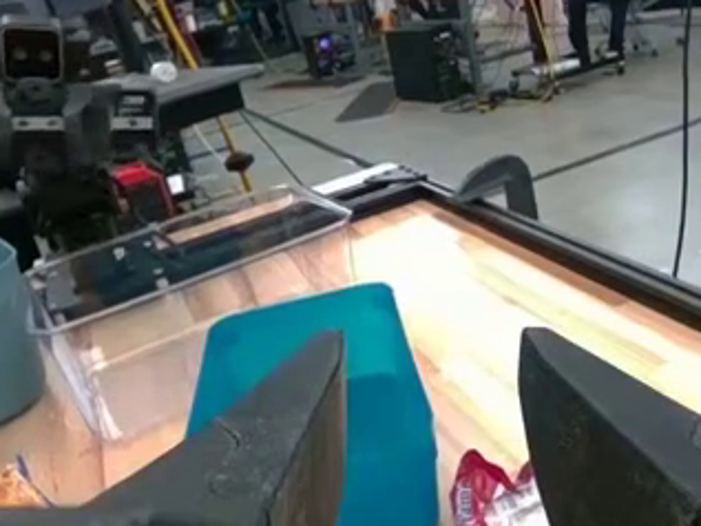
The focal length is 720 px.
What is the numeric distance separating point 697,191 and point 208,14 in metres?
3.97

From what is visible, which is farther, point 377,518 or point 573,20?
point 573,20

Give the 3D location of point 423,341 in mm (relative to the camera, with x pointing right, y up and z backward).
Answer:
(54, -57, -531)

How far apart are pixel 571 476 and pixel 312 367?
0.03 meters

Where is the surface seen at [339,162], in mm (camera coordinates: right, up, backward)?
(-56, 534, -3757)

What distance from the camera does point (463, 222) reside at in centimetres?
73.0

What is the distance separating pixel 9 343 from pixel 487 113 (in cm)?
394.1

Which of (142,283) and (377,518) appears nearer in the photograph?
(377,518)

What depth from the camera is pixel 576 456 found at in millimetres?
84

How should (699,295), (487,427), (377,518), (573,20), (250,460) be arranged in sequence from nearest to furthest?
(250,460)
(377,518)
(487,427)
(699,295)
(573,20)

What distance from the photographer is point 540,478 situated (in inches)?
3.82

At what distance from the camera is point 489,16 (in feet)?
15.12

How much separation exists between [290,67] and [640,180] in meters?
3.45

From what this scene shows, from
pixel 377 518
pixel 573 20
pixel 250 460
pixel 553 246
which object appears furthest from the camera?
pixel 573 20

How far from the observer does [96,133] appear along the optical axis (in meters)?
0.56

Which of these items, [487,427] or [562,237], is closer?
[487,427]

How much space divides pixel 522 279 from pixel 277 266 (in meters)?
0.20

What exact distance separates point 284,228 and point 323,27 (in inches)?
199.40

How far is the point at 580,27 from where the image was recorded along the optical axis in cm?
427.3

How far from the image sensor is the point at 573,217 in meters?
2.61

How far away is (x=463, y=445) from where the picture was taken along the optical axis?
1.357ft

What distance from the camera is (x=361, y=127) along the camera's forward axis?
4.49 meters

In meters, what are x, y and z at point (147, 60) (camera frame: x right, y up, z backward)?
(-0.339, 0.339, -1.186)
